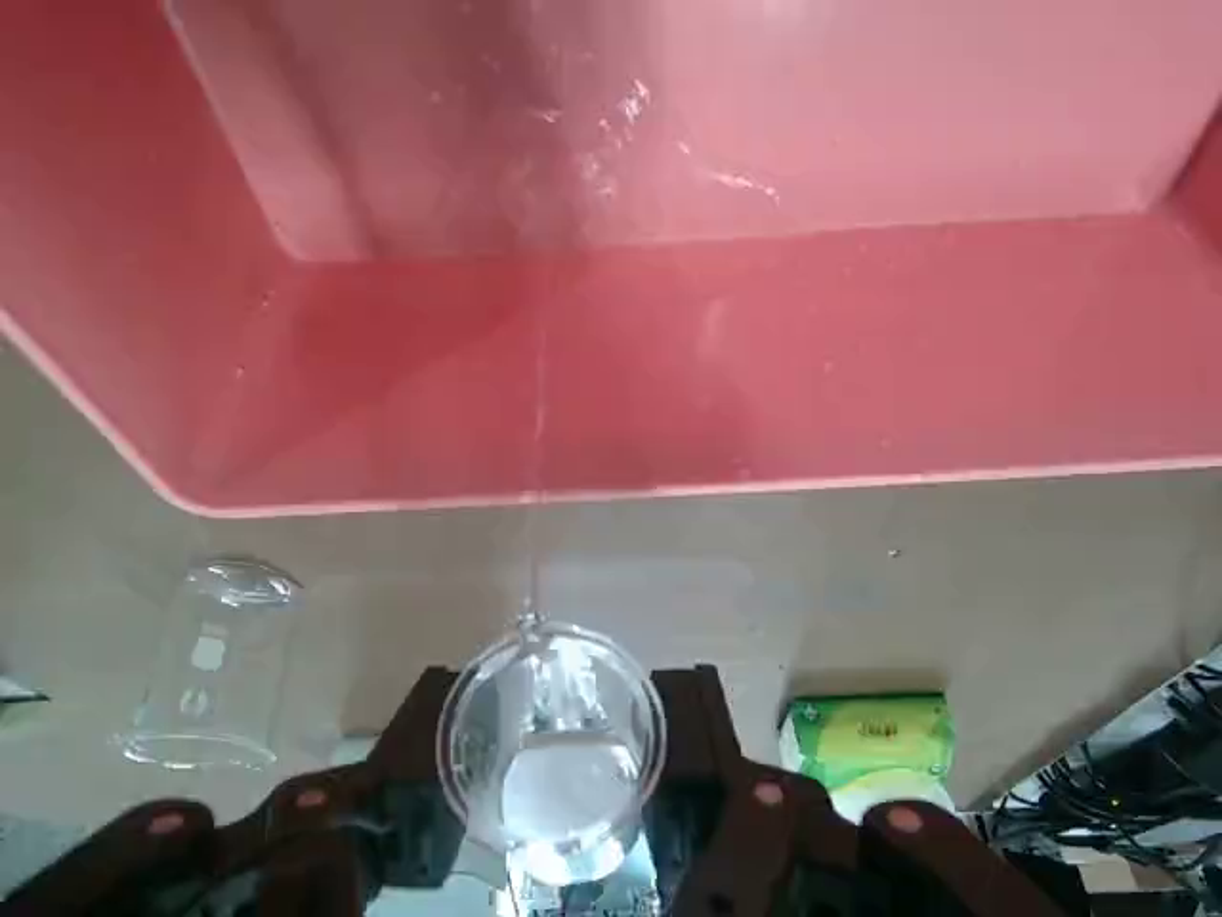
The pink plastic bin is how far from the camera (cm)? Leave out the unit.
25.0
